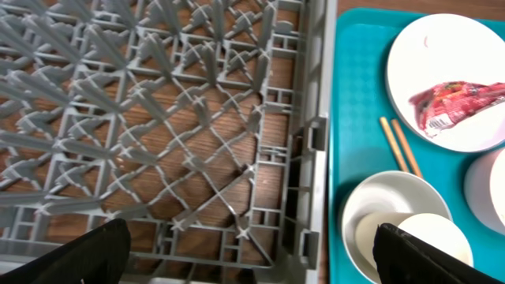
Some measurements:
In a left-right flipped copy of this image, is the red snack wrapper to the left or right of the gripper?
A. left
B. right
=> A.
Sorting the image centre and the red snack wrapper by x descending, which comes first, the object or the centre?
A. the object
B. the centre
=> A.
